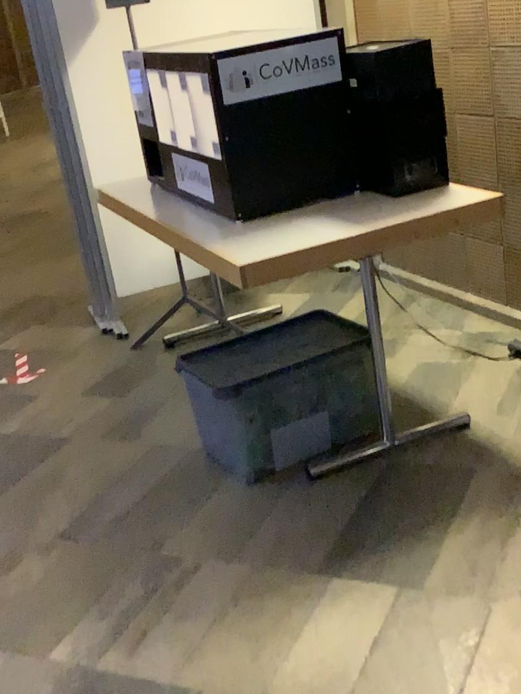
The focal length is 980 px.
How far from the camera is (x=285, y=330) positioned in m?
3.25

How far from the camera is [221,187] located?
10.0ft

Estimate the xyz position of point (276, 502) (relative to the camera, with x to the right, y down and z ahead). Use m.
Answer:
(0.05, 0.45, 2.87)

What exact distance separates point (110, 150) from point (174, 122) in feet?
2.96

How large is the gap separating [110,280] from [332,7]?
1628 mm

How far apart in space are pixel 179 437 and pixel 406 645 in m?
1.39

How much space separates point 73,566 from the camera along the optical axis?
270 cm

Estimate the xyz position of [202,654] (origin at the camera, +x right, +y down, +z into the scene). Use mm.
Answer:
(-134, 709, 2275)

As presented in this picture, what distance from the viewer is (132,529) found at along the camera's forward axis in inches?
112

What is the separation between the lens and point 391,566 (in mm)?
2476

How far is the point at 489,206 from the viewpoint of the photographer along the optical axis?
290cm

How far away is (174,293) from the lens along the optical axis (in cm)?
459

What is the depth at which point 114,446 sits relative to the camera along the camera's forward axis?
3.40m

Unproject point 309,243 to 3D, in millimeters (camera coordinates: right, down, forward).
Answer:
(134, -287, 2702)

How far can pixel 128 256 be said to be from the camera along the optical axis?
15.3 ft
